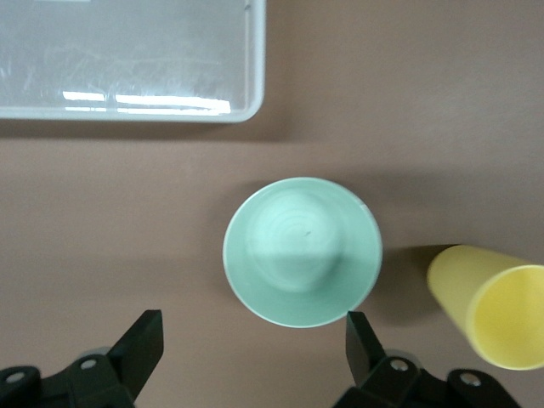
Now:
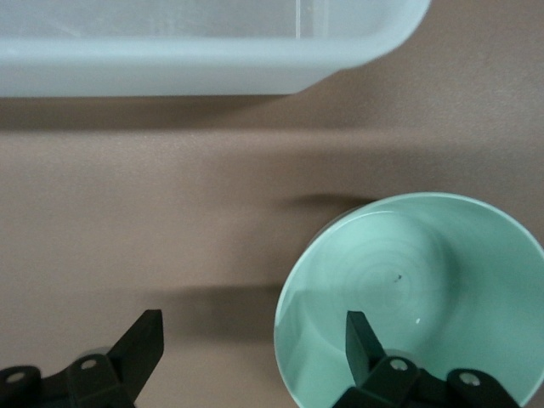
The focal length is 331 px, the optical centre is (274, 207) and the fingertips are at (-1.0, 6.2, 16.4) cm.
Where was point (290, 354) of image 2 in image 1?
[239, 279]
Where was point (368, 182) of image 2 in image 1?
[280, 172]
